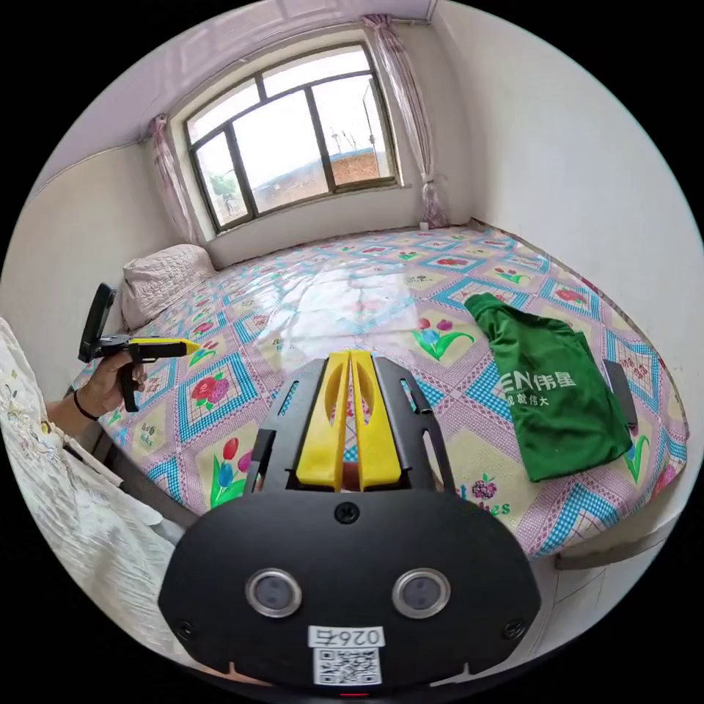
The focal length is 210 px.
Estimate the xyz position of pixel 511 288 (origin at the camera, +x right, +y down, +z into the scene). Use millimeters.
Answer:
(583, -252, 612)

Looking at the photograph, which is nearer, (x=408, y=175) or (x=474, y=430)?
(x=474, y=430)

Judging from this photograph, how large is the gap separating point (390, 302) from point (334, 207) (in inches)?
63.99

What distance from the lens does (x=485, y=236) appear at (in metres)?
1.23

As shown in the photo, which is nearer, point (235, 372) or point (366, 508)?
point (366, 508)

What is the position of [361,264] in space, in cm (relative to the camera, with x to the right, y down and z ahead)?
(3.6, -49.9, 105.6)

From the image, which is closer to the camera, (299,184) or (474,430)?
(474,430)

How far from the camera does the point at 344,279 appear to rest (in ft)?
3.04

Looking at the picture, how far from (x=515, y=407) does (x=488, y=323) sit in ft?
0.75

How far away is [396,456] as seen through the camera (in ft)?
0.21

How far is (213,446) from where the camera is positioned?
383 mm

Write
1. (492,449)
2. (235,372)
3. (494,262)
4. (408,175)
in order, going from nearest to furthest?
(492,449) < (235,372) < (494,262) < (408,175)

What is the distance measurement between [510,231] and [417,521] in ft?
5.62

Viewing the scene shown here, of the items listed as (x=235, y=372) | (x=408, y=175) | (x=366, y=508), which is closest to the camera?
(x=366, y=508)

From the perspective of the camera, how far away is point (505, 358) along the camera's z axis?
0.37 meters

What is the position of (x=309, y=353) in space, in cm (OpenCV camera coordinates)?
(-12.3, -0.9, 55.9)

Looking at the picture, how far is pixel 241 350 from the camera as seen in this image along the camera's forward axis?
643 millimetres

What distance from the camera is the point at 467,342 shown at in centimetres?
47.0

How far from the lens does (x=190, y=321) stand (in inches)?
41.11

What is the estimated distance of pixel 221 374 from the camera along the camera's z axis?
0.57 metres

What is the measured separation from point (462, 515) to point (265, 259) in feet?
7.55

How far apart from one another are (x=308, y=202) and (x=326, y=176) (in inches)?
14.95

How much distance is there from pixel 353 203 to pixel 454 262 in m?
1.35
